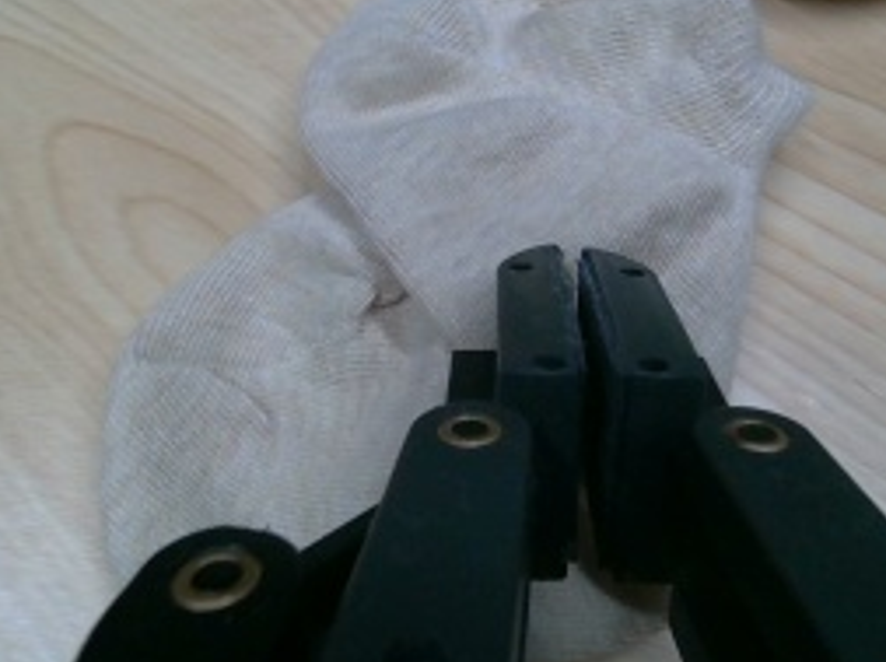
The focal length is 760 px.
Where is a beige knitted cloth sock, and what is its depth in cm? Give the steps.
Location: (551, 103)
Edge pixels: (126, 349), (799, 88)
Size in the image = √((799 − 126)² + (349 − 88)²) = 722 px
Physical size ≈ 11.3 cm
Distance = focal length × physical size / size in the image = 760 × 11.3 / 722 = 11.9 cm
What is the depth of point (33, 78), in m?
0.14
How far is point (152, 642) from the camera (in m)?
0.05
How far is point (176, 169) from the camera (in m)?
0.13
